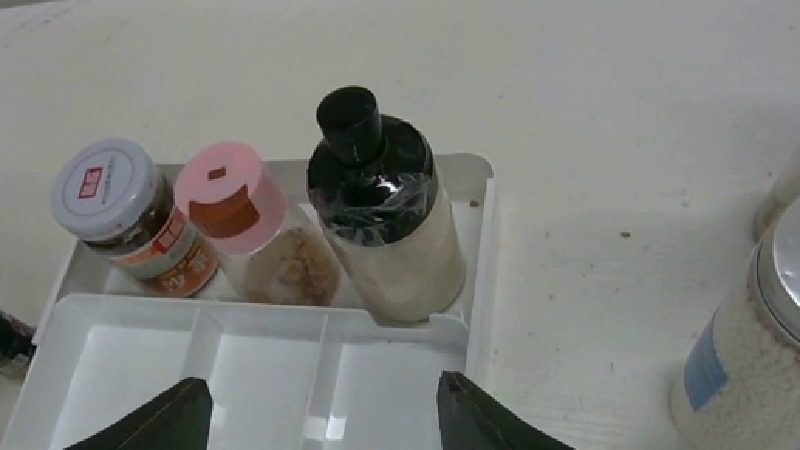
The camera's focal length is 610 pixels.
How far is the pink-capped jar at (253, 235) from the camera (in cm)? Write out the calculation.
Real span ≈ 4.8 cm
Opposite edges: (219, 260), (295, 206)
Apparent span = √((295 - 219)² + (260 - 206)²) = 93 px
Depth = focal length · real span / apparent span = 610 · 4.8 / 93 = 31.5 cm
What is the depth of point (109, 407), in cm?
38.3
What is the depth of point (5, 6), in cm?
65.7
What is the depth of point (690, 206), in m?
0.34
